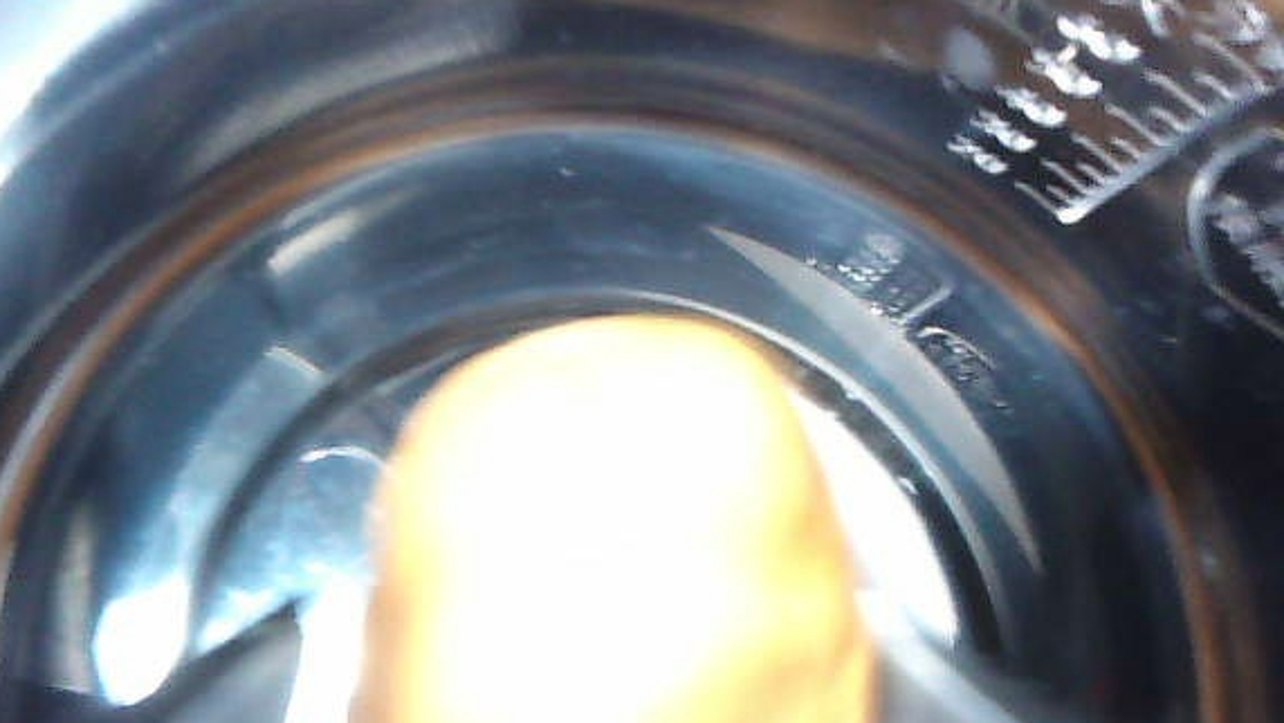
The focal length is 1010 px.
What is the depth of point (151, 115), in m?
0.114
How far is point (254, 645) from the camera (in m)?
0.112
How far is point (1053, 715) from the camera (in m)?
0.099
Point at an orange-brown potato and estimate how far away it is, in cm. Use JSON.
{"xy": [611, 627], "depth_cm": 9.8}
